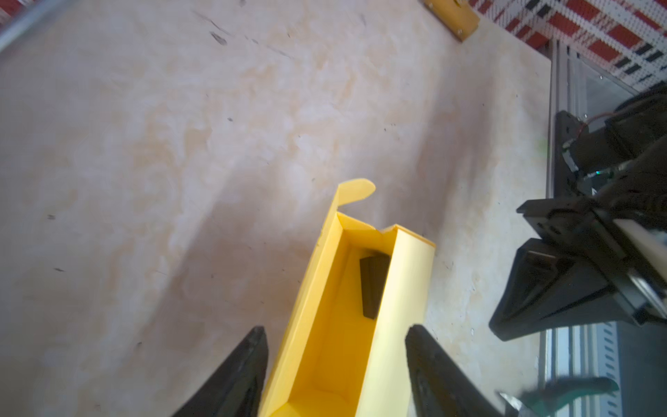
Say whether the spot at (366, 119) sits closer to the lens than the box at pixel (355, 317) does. no
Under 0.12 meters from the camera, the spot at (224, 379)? yes
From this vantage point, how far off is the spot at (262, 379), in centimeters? ~8.8 centimeters
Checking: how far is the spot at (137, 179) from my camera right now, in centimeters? ~24.8 centimeters
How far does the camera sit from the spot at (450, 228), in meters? ~0.331 meters
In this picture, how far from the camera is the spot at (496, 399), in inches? ~11.1 inches
